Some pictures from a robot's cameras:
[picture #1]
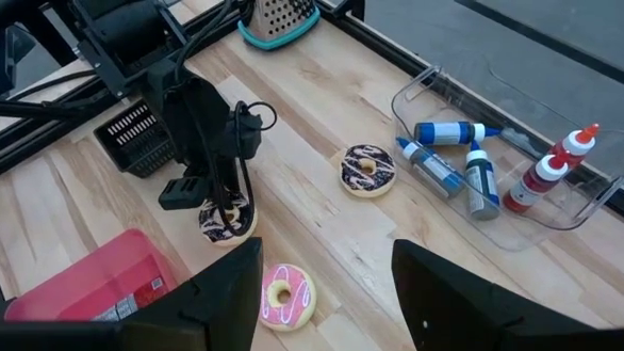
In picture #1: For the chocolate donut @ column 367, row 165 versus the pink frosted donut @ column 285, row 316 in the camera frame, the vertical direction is up.
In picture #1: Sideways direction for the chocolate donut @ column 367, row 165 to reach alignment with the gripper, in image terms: left.
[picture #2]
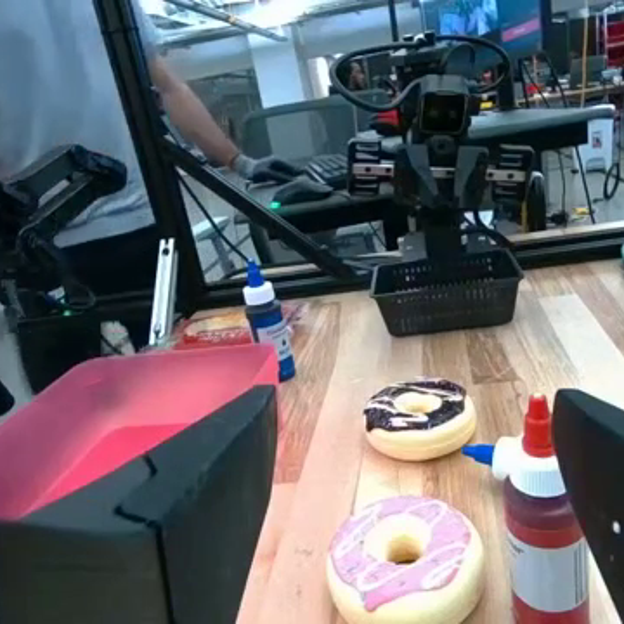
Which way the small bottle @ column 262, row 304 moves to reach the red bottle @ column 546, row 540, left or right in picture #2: right.
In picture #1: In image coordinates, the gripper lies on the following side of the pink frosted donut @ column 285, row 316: right.
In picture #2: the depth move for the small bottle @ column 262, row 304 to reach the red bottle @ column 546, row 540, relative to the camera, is closer
